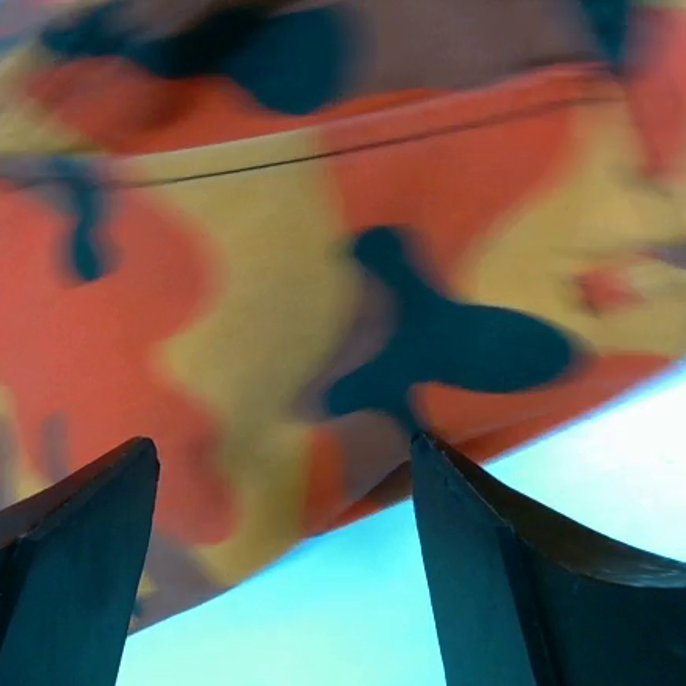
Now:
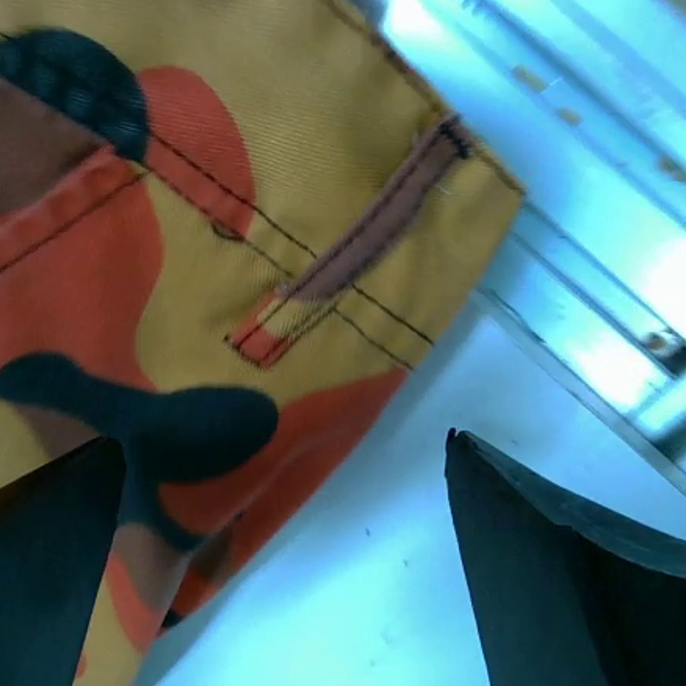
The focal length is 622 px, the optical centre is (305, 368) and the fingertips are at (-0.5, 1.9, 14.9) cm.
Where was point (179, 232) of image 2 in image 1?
[599, 163]
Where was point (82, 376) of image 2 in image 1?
[421, 262]
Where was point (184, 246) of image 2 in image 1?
[593, 178]
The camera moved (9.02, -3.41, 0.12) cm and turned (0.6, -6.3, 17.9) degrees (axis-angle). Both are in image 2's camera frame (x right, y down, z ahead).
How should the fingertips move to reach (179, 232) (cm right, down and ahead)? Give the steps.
Match in image 1: (599, 163)
Lens distortion: small
Without the rotation = (599, 163) rotated by (-0.6, 6.3, -17.9) degrees = (602, 64)
Disparity in x = 602 - 179 = 423 px
Pixels from centre = 602 - 305 = 297 px
Depth = (focal length * move right - pixels from centre * move ahead) / disparity = (622 * 9.02 - 297 * 0.12) / 423 = (5610.44 - 35.64) / 423 = 5574.8 / 423 = 13.2 cm
Right of the camera = (x - centre x) * depth / focal length = (179 - 305) * 13.2 / 622 = -2.7 cm
Down from the camera = (y - centre y) * depth / focal length = (232 - 368) * 13.2 / 622 = -2.9 cm
From the fingertips = (right, down, depth) - fingertips = (-2.7, -2.9, 13.2) - (-0.5, 1.9, 14.9) = (-2.2, -4.8, -1.7) cm
If I closed now, would that point be between the fingertips? no
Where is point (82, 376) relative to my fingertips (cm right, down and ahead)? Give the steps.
Match in image 1: (421, 262)
Lens distortion: small
Without the rotation = (421, 262) rotated by (-0.6, 6.3, -17.9) degrees = (454, 224)
Disparity in x = 454 - 82 = 372 px
Pixels from centre = 454 - 305 = 149 px
Depth = (focal length * move right - pixels from centre * move ahead) / disparity = (622 * 9.02 - 149 * 0.12) / 372 = (5610.44 - 17.88) / 372 = 5592.56 / 372 = 15.0 cm
Right of the camera = (x - centre x) * depth / focal length = (82 - 305) * 15.0 / 622 = -5.4 cm
Down from the camera = (y - centre y) * depth / focal length = (376 - 368) * 15.0 / 622 = 0.2 cm
From the fingertips = (right, down, depth) - fingertips = (-5.4, 0.2, 15.0) - (-0.5, 1.9, 14.9) = (-4.9, -1.7, 0.1) cm
If I closed now, would that point be between the fingertips? maybe
